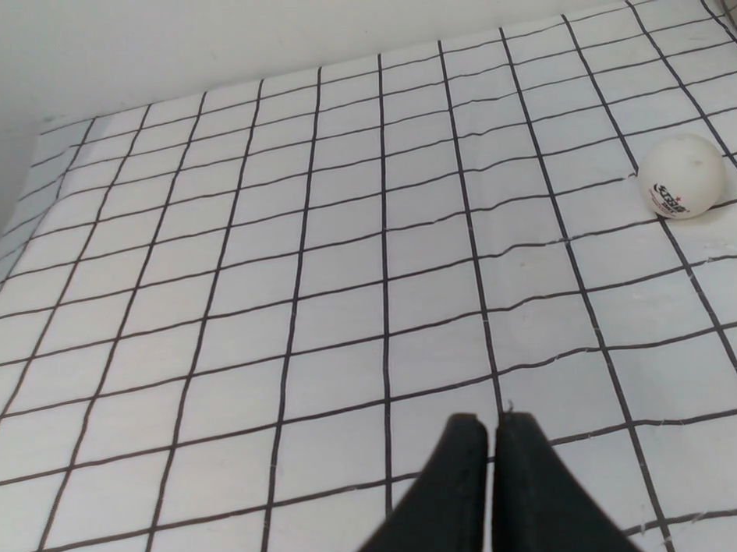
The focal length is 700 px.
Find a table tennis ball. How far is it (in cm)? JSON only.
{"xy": [681, 170], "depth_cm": 31.8}
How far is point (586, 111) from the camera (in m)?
0.429
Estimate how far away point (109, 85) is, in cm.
54.7
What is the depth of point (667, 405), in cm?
26.7
